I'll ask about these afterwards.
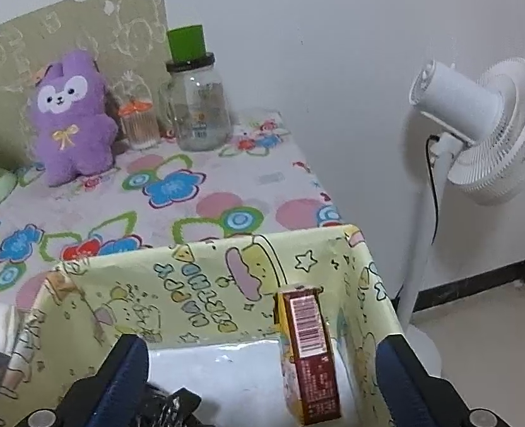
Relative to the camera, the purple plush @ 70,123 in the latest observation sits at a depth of fifty-three centimetres.
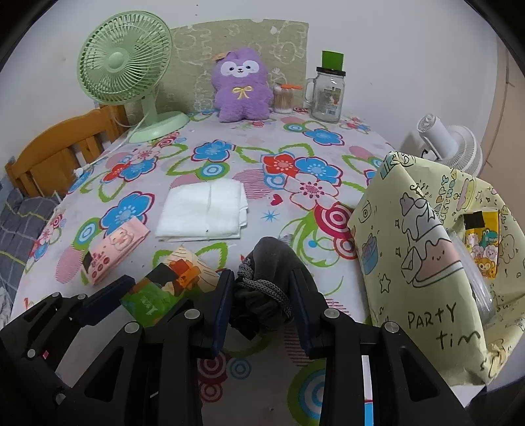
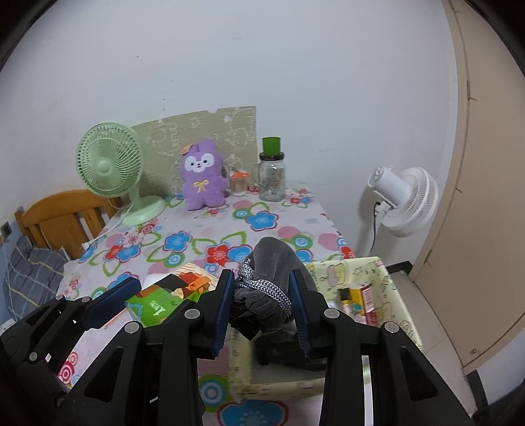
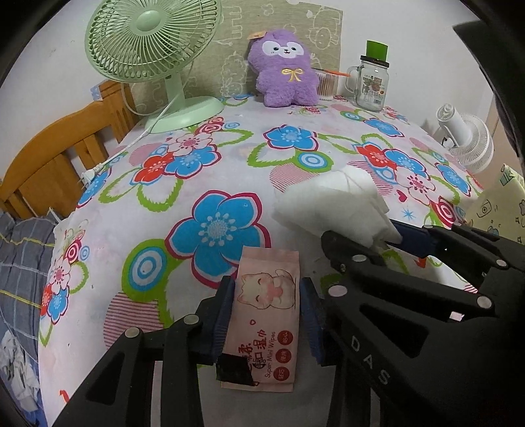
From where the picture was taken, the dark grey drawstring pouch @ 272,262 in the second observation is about twelve centimetres away.
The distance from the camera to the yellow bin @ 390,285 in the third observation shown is twenty-one centimetres.
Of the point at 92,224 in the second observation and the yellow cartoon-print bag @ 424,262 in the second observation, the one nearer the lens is the yellow cartoon-print bag @ 424,262 in the second observation.
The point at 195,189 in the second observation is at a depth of twenty-one centimetres.
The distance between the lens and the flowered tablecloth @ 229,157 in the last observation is twenty-three centimetres.
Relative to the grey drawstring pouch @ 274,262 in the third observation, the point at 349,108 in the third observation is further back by forty-seven centimetres.
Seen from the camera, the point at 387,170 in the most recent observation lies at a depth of twenty-one centimetres.
